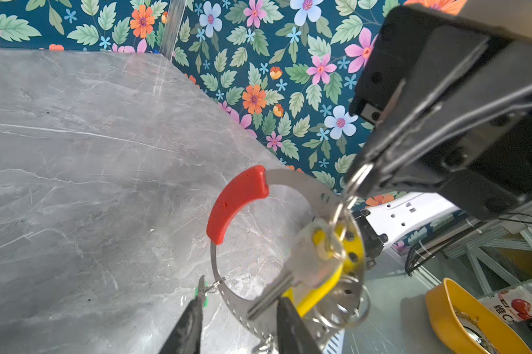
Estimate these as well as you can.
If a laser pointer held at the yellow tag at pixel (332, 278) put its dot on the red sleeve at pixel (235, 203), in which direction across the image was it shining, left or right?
Left.
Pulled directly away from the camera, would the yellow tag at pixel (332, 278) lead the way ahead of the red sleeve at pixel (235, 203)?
No.
